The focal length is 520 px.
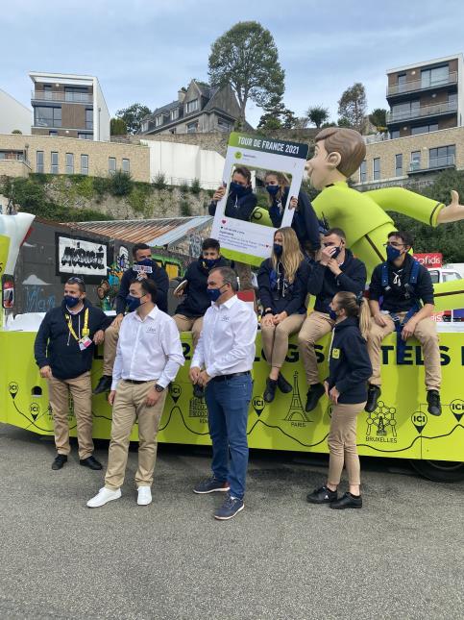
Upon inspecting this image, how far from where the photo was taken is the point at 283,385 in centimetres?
462

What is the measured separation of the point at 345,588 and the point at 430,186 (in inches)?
1604

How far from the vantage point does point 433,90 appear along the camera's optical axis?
51.7 meters

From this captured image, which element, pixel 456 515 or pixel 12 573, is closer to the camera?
pixel 12 573

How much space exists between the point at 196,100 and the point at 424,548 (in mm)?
72149

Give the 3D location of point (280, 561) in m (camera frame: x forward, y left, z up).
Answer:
(3.25, -0.30, -1.56)

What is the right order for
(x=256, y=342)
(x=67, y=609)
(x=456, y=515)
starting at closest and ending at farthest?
(x=67, y=609) < (x=456, y=515) < (x=256, y=342)

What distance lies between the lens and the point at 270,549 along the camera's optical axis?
3414mm

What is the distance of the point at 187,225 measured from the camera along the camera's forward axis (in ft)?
64.8

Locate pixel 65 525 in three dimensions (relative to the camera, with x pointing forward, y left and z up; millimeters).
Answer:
(3754, 1193, -1545)

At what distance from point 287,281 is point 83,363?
2130mm

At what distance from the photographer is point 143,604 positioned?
110 inches

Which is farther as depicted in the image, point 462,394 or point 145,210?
point 145,210

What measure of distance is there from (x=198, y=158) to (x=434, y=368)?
5479 cm

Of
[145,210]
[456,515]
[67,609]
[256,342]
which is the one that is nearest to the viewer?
[67,609]

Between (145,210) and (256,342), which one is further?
(145,210)

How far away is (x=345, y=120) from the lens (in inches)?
2299

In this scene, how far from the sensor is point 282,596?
2869 mm

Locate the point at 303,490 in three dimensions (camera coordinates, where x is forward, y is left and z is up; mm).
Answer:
(4488, -610, -1550)

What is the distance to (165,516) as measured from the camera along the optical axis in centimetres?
393

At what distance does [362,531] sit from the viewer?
3.70 m

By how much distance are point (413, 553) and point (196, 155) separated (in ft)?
184

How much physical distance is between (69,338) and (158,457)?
5.05ft
